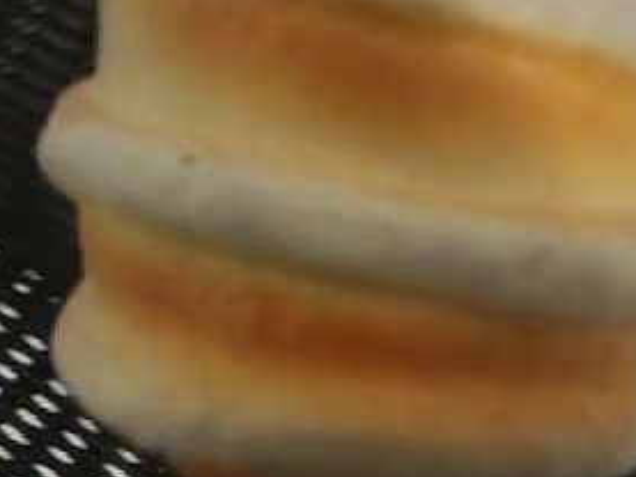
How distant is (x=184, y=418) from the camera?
3.32 inches

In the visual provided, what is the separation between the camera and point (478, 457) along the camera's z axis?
8.5 cm

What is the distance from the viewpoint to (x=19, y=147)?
11.49 inches

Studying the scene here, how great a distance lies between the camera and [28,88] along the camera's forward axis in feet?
0.952

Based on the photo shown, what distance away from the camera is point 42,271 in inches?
11.71

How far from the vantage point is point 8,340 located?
279 mm

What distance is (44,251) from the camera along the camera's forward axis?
0.295 meters
